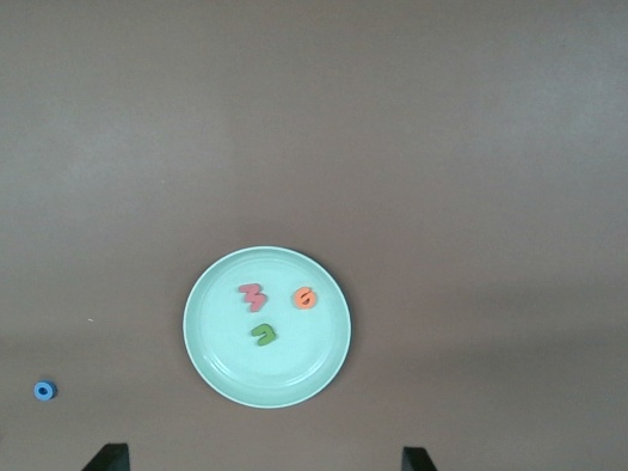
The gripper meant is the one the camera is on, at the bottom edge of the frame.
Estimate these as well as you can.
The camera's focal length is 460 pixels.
**Question:** How far to the left or right of where the gripper is pointing is the blue plate located at 269,355 in centimeters? Return JSON. Use signs: + is left.
**Answer:** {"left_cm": 2.4}

**Question:** By how much should the gripper move forward to bring its tips level with the blue plate located at 269,355 in centimeters? Return JSON.
**Answer:** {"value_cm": 40.5}

